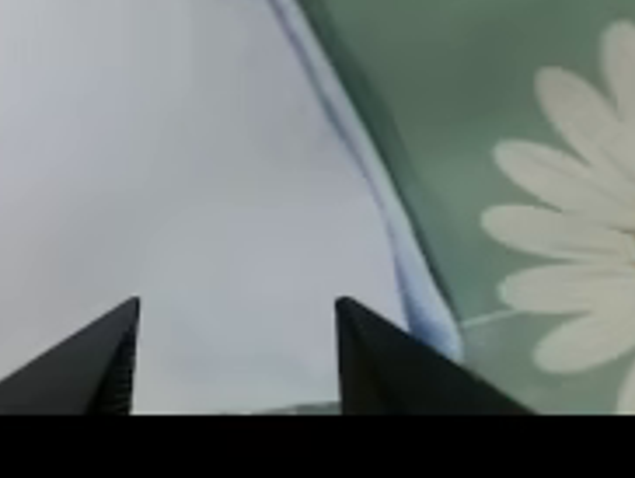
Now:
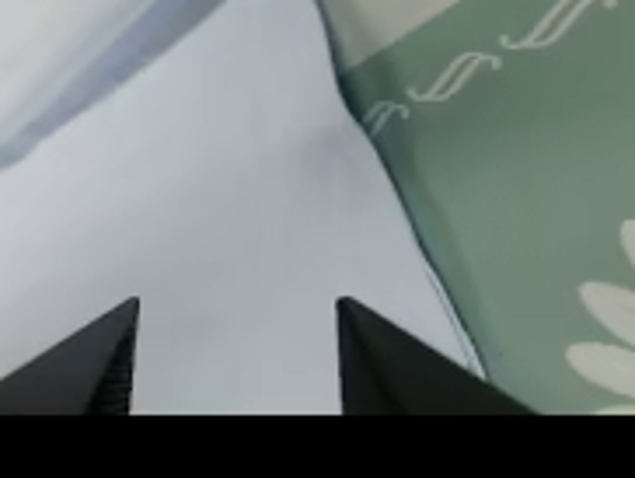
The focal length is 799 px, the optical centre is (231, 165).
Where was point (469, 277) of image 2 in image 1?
[413, 153]
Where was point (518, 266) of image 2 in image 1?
[461, 135]
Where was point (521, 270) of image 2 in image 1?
[464, 138]
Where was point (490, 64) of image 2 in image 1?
out of view
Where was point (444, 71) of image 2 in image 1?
out of view
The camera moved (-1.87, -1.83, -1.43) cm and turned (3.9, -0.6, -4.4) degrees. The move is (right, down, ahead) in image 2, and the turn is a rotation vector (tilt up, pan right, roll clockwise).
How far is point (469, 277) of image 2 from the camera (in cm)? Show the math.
In image 1: (413, 153)
Lens distortion: small
With the camera's turn undone = (413, 153) rotated by (-3.9, 0.6, 4.4) degrees = (420, 222)
Shift in y = 222 - 277 = -55 px
Pixels from centre = 222 - 165 = 57 px
Depth = (focal length * move down - pixels from centre * move ahead) / shift = (799 * (-1.83) - 57 * (-1.43)) / (-55) = (-1462.17 - (-81.51)) / (-55) = -1380.66 / (-55) = 25.1 cm
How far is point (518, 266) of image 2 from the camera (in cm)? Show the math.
In image 1: (461, 135)
Lens distortion: small
With the camera's turn undone = (461, 135) rotated by (-3.9, 0.6, 4.4) degrees = (470, 207)
Shift in y = 207 - 266 = -59 px
Pixels from centre = 207 - 165 = 42 px
Depth = (focal length * move down - pixels from centre * move ahead) / shift = (799 * (-1.83) - 42 * (-1.43)) / (-59) = (-1462.17 - (-60.06)) / (-59) = -1402.11 / (-59) = 23.8 cm
